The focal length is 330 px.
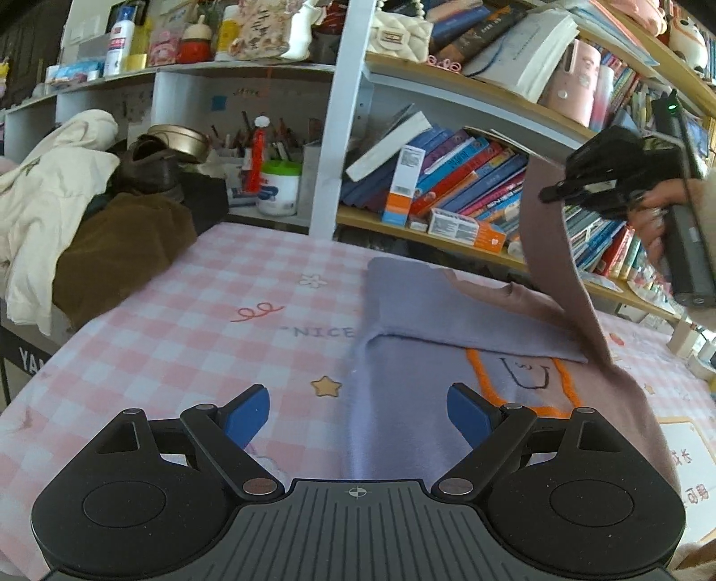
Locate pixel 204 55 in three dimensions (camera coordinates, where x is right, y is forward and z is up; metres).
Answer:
(-0.302, 0.460, 0.496)

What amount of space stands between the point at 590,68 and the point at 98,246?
0.788 metres

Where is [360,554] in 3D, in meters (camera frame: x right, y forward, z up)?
(0.000, 0.043, -0.039)

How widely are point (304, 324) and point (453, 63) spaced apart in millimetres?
482

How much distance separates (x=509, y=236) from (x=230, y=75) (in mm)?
781

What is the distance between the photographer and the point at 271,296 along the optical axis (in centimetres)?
38.7

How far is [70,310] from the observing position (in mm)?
276

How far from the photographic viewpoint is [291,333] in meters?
0.335

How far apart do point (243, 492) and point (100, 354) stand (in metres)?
0.290

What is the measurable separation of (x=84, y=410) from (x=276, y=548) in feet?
0.847

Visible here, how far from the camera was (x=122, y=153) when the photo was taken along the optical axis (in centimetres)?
42.6

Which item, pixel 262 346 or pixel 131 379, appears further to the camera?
pixel 262 346

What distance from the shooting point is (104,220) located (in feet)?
1.097

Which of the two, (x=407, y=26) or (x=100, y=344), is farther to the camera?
(x=407, y=26)

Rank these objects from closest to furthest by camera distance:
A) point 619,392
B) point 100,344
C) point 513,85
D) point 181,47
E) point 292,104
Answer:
point 100,344
point 619,392
point 513,85
point 181,47
point 292,104

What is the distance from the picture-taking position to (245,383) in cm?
26.7

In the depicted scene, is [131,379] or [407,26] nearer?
[131,379]

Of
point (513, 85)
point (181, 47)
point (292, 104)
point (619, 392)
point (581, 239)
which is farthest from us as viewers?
point (292, 104)

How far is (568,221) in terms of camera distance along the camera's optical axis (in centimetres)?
58.8

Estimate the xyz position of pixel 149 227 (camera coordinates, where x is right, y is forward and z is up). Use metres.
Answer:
(-0.263, 0.353, 0.104)

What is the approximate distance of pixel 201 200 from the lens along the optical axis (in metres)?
0.503

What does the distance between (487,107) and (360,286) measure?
0.447m

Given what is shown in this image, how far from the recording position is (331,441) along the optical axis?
23.7 centimetres
